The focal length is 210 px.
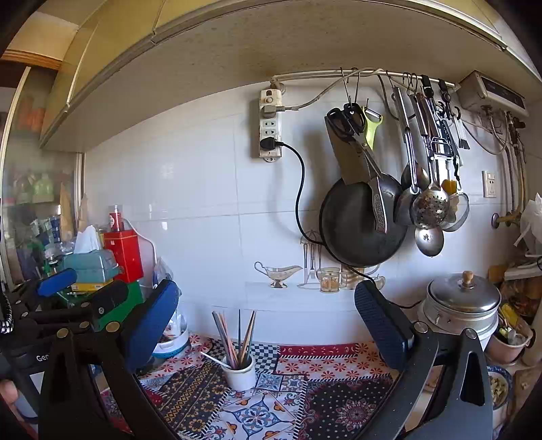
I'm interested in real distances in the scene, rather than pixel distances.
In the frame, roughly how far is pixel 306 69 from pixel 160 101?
454mm

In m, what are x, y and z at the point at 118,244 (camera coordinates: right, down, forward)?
(-0.525, 0.074, 0.610)

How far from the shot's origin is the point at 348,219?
0.437 metres

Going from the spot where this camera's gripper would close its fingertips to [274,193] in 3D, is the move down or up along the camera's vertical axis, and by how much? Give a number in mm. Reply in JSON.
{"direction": "up", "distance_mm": 117}

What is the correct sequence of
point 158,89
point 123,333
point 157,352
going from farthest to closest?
point 157,352 > point 158,89 > point 123,333

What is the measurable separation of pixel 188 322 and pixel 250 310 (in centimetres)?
26.4

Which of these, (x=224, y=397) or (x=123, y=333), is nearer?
(x=123, y=333)

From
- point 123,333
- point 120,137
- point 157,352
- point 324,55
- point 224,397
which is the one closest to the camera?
point 123,333

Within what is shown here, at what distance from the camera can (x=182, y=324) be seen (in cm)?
61.8

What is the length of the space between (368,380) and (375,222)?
1.456 feet

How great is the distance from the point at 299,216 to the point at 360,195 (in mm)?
176

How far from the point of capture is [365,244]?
17.43 inches

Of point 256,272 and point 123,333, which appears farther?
point 256,272

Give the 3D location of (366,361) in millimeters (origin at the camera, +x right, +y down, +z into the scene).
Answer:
(312, 428, 487)

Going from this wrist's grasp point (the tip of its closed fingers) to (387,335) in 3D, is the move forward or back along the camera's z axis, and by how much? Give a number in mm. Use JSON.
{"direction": "back", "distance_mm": 54}

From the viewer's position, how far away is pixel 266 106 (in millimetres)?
456

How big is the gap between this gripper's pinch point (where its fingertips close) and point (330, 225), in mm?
365

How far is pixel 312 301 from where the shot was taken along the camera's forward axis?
21.94 inches

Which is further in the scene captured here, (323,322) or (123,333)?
(323,322)

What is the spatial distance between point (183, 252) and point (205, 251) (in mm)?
86

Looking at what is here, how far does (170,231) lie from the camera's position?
644 mm

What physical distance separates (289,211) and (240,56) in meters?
0.422

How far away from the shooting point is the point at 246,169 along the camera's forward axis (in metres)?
0.558

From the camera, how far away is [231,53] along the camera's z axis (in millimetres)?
364

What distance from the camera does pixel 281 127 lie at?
20.41 inches

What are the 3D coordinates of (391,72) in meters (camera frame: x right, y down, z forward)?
(0.322, -0.386, 0.355)

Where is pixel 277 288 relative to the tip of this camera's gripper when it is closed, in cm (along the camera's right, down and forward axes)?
(3.6, 15.1, 44.9)
